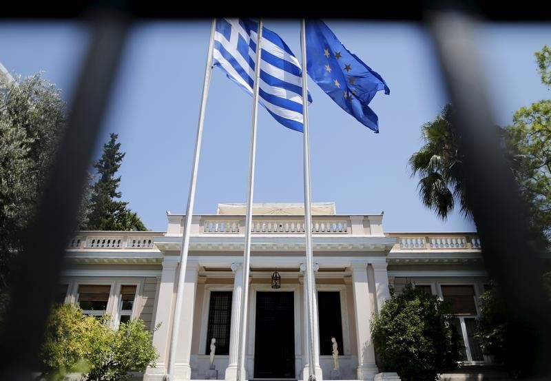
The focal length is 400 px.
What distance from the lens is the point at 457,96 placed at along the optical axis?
1257 mm

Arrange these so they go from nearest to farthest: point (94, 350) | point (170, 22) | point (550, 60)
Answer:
point (170, 22) → point (94, 350) → point (550, 60)

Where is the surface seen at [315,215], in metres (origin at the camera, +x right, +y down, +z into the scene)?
(1.77, 1.12, 17.55)

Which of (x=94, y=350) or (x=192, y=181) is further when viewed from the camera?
(x=94, y=350)

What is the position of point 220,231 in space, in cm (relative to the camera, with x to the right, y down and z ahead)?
(-240, 179, 1725)

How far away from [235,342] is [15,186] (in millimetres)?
9387

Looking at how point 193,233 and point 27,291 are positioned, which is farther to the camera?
point 193,233

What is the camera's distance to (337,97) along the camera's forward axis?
9.83 meters

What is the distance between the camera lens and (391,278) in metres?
17.5

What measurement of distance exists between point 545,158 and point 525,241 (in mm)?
15362

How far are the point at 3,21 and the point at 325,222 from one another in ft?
54.5

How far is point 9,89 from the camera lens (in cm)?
1479

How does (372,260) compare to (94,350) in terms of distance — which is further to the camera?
(372,260)

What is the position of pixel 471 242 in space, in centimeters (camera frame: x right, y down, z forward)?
(815, 215, 1658)

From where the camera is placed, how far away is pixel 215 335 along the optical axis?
1711 cm

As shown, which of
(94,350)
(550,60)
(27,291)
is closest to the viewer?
(27,291)

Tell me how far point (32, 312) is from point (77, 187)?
350 millimetres

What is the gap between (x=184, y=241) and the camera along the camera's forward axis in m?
8.40

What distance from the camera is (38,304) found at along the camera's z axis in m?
1.01

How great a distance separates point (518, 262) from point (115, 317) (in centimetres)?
1811

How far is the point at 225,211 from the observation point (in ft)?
85.6

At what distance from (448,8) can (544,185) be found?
46.6ft

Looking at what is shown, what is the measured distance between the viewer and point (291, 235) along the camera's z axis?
16766 mm
